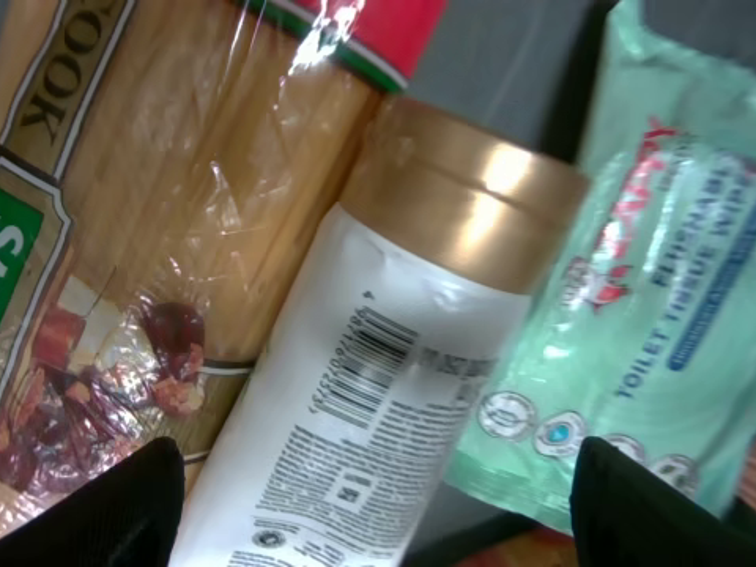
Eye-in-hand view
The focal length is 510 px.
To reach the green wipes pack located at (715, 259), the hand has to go right.
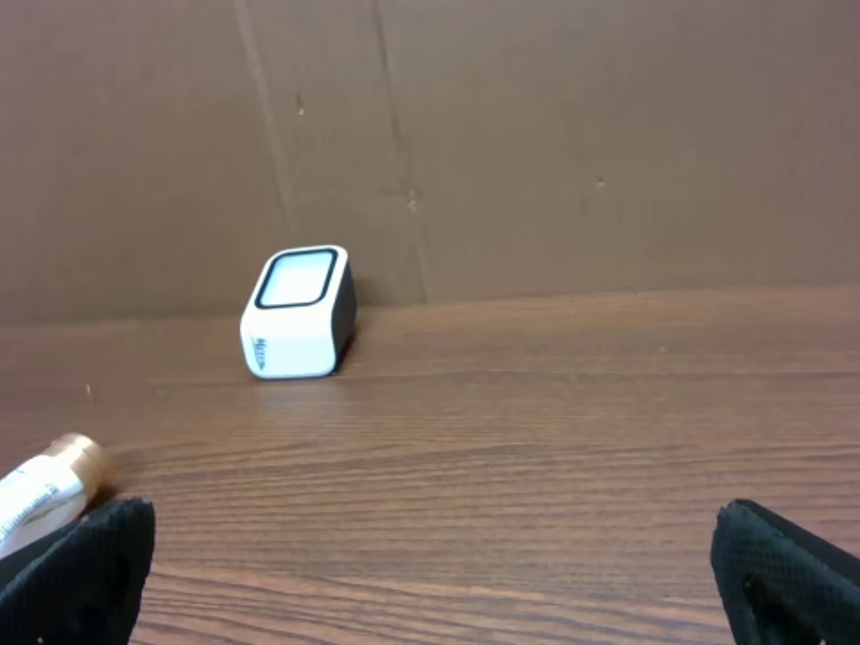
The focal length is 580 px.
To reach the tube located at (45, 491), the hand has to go left.
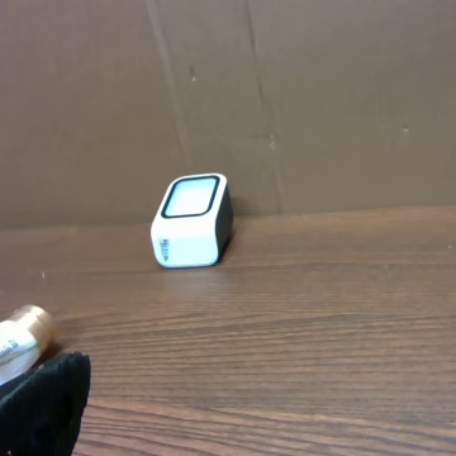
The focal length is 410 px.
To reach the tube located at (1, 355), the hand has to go left.
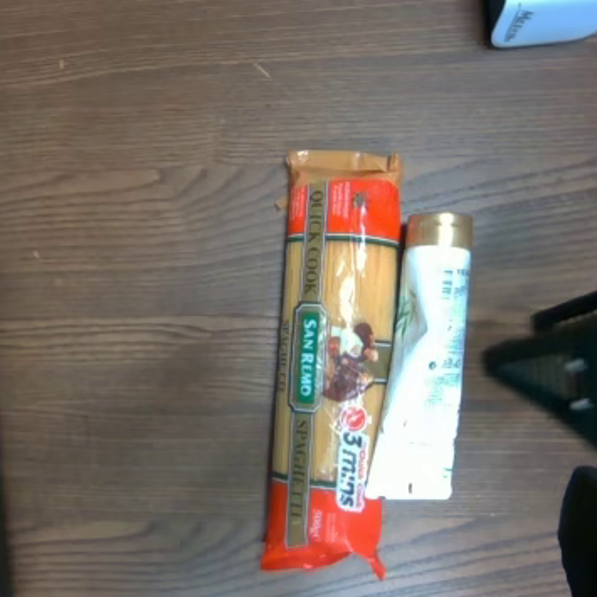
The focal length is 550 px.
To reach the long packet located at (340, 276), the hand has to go right.
